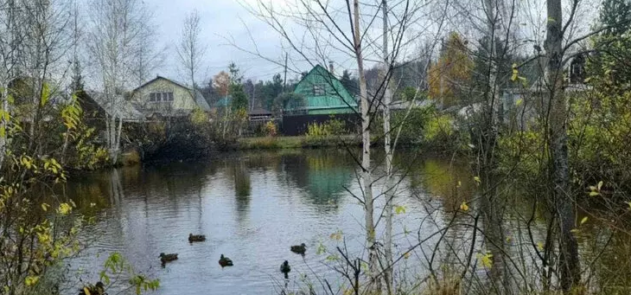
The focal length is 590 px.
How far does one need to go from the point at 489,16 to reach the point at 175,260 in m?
7.29

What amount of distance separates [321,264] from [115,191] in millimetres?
13763

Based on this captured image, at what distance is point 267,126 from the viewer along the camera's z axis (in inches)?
1852

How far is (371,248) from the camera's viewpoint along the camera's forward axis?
255 inches

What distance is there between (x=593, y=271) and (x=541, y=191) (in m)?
0.98

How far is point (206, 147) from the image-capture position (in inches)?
1488

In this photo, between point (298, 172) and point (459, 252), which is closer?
point (459, 252)

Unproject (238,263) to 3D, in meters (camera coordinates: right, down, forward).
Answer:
(-1.46, 2.18, 10.98)

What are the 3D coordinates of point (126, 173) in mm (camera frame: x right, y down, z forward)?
(-9442, 1299, 29194)

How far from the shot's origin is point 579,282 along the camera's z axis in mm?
5702

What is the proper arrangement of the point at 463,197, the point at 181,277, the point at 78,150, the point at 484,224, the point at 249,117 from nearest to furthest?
the point at 484,224 < the point at 181,277 < the point at 463,197 < the point at 78,150 < the point at 249,117

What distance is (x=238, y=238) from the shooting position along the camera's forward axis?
13.2m

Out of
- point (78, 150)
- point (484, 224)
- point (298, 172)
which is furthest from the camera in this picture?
point (298, 172)

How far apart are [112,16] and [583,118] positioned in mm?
25297

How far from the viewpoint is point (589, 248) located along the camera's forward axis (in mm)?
9295

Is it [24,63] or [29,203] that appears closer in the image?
[29,203]

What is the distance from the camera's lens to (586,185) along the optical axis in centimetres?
1297

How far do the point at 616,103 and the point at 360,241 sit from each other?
5.37 m

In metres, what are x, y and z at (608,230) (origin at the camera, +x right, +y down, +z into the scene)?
(5.00, 1.42, 10.15)

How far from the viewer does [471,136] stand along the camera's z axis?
22.3 feet

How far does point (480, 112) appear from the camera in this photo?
6.49 metres

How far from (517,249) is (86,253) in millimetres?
8070
